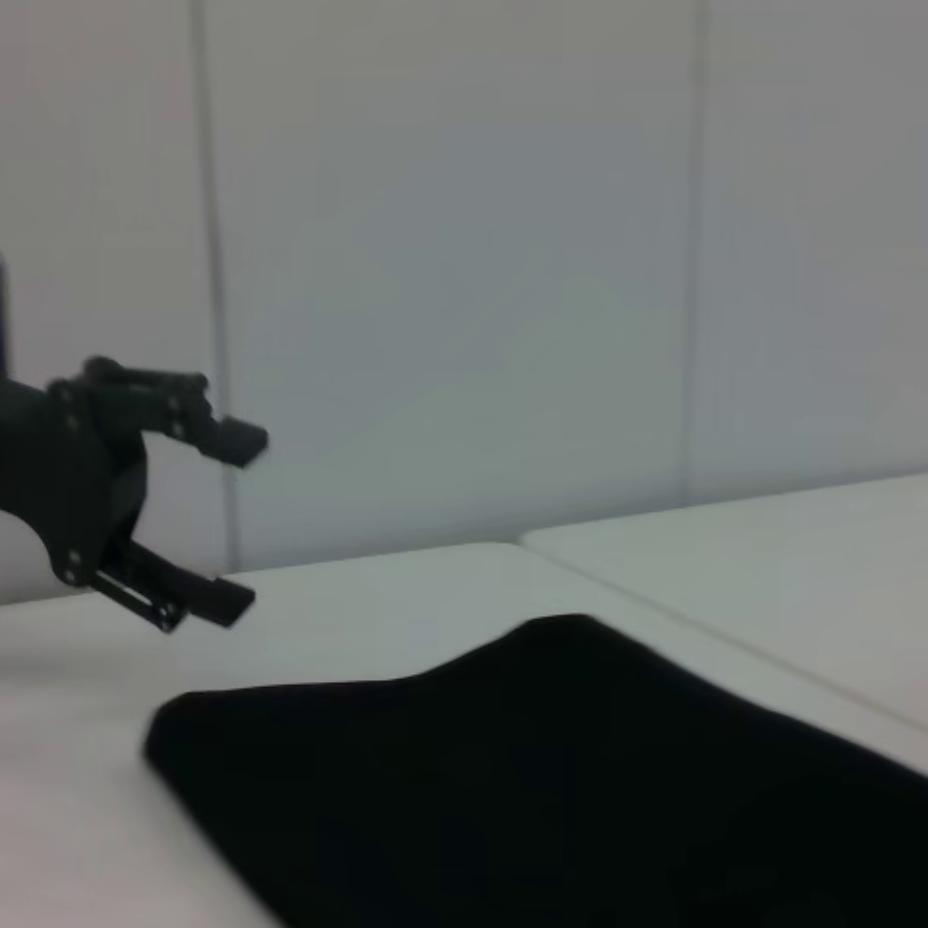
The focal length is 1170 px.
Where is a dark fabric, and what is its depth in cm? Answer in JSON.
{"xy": [557, 778], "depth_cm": 48.8}
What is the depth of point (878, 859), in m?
0.44
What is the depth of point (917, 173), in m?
1.04
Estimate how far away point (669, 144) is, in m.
0.92
